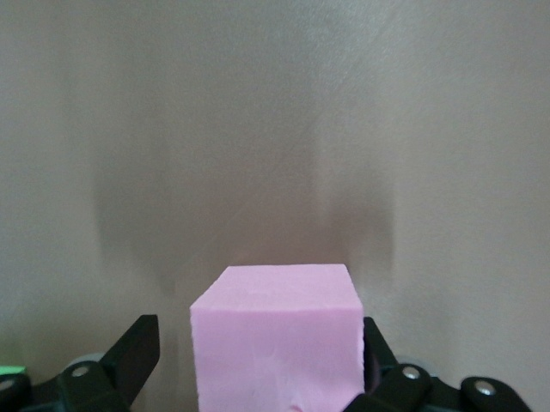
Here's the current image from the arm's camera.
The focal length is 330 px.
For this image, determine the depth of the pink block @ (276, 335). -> 11.8 centimeters
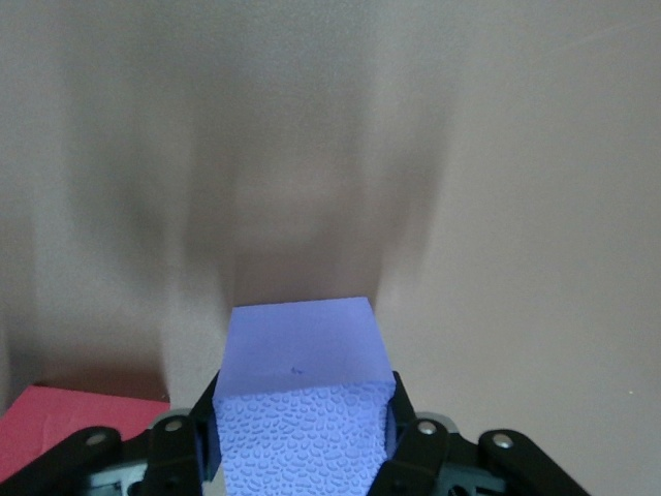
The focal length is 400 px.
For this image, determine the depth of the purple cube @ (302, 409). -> 12.8 centimeters
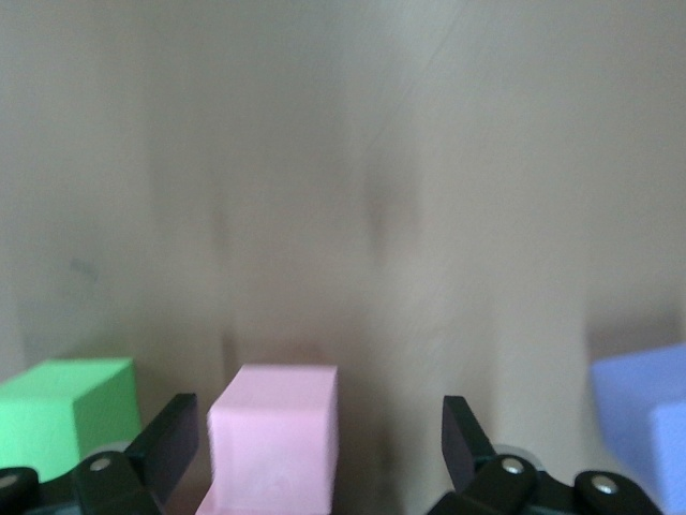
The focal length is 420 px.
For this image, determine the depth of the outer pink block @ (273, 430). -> 21.7 centimeters
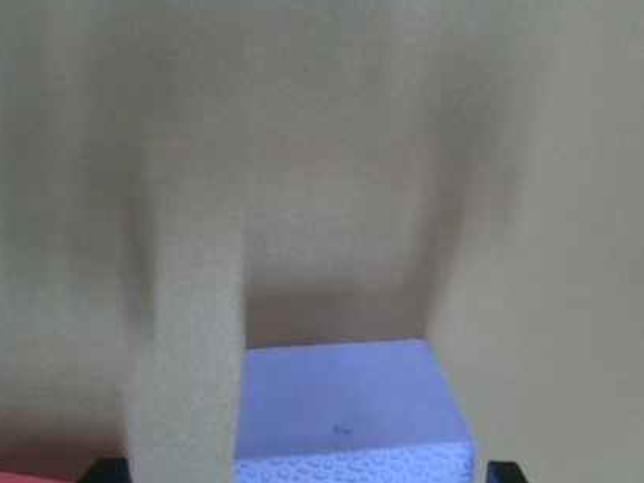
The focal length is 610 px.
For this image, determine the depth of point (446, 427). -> 14.9 centimeters
